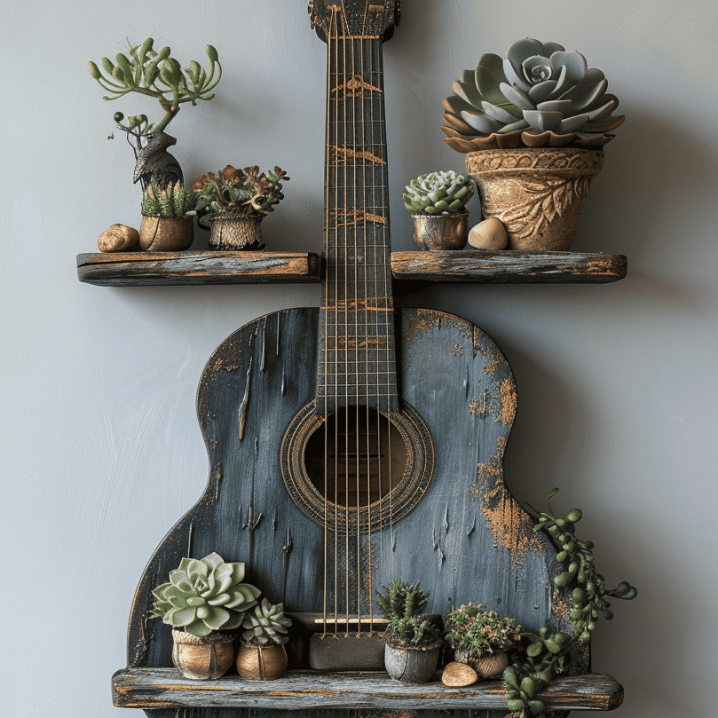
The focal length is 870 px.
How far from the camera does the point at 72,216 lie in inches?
51.7

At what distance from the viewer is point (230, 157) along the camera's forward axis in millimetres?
1298

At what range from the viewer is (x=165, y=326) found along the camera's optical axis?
131cm

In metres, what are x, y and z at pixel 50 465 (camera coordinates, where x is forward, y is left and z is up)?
(1.31, 0.47, -0.16)

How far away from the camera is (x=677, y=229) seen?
1.30m

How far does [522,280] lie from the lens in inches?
47.4

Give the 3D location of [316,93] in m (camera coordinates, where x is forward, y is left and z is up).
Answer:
(1.30, 0.06, 0.40)

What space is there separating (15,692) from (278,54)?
104 cm

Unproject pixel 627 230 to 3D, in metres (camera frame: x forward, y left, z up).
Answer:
(1.30, -0.40, 0.19)

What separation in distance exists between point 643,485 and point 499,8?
0.75 meters

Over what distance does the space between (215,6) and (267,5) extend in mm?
79

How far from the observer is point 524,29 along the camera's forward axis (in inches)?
50.8

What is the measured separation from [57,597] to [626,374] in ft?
3.01

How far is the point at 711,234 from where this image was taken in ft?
4.26

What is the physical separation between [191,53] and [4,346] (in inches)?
20.8

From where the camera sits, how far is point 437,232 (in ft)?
3.82

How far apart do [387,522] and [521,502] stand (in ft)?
0.66

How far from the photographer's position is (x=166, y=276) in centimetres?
116
